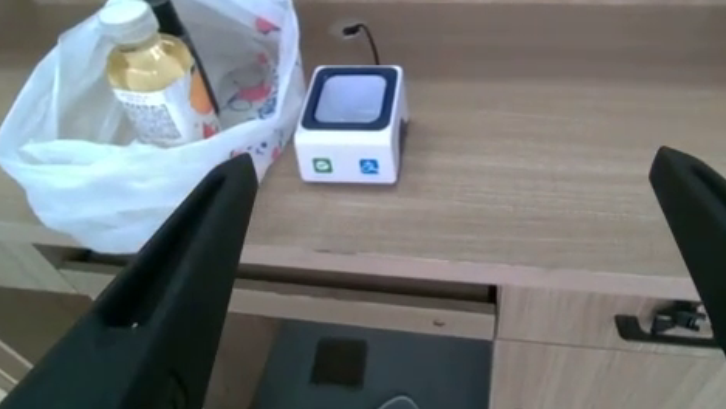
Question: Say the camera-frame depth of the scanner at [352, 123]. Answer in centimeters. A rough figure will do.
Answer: 47 cm

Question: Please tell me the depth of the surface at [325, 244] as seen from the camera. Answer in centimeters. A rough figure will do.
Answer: 46 cm

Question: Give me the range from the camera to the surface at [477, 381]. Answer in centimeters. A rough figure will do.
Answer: 108 cm

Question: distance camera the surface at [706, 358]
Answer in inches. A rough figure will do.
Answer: 20 in

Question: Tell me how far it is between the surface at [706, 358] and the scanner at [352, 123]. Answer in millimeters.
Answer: 447 mm

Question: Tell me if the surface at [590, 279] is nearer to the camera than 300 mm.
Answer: nope

